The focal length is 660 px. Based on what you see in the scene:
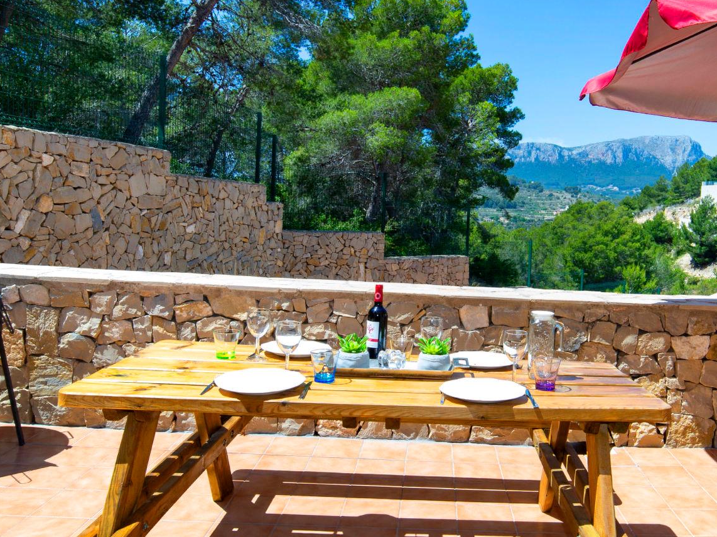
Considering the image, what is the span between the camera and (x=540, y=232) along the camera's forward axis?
1504 inches

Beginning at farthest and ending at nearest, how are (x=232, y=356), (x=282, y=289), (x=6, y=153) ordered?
(x=6, y=153) → (x=282, y=289) → (x=232, y=356)

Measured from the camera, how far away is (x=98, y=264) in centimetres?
778

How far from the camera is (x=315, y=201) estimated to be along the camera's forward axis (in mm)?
15355

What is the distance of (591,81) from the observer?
3.41 m

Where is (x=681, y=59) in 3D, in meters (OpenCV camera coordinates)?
(1.64, -1.06, 3.23)

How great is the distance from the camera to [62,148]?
7089 millimetres

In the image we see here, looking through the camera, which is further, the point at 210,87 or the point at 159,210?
the point at 210,87

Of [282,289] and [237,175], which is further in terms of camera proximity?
[237,175]

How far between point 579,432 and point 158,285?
8.00 ft

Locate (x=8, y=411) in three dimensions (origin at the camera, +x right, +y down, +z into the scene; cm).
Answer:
(-188, 78, 374)

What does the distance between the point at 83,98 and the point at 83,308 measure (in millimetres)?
4874

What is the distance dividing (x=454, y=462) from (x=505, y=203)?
19617 mm

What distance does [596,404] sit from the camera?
1.96m

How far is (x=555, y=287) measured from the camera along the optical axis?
27.6 metres

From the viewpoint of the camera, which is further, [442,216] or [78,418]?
[442,216]

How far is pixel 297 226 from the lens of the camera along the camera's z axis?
1433 cm

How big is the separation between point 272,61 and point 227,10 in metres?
1.15

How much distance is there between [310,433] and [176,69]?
9.42m

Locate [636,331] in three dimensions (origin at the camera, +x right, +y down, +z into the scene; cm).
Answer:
(151, 34, 346)

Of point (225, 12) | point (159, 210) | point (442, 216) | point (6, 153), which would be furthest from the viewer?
point (442, 216)

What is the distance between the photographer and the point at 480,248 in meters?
18.9

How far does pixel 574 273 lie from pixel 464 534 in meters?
33.8
